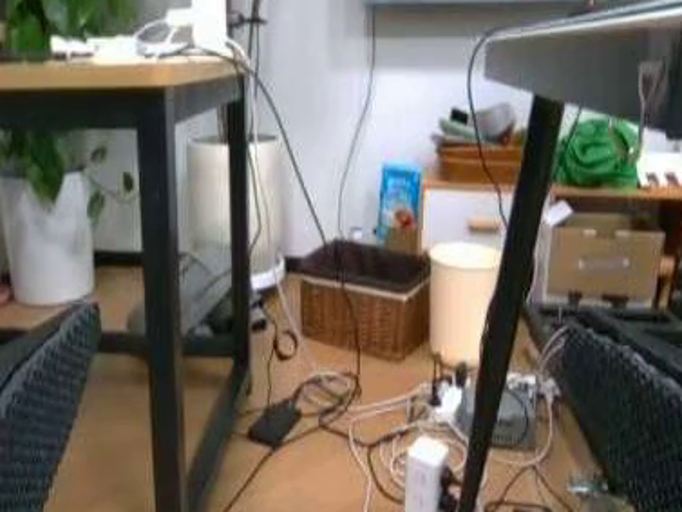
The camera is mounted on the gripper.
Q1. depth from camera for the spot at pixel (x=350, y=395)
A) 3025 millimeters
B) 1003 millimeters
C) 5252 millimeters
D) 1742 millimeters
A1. D

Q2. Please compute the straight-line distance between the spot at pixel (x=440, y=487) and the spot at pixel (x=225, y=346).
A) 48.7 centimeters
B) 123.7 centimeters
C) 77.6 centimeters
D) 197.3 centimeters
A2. C

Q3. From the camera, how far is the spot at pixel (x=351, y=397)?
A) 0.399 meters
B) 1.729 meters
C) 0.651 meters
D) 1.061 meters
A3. B

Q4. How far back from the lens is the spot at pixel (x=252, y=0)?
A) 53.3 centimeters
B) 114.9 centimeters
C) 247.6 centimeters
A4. C

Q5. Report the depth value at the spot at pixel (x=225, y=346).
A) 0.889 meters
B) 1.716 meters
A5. B

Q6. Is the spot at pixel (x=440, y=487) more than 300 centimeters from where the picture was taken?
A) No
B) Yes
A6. A

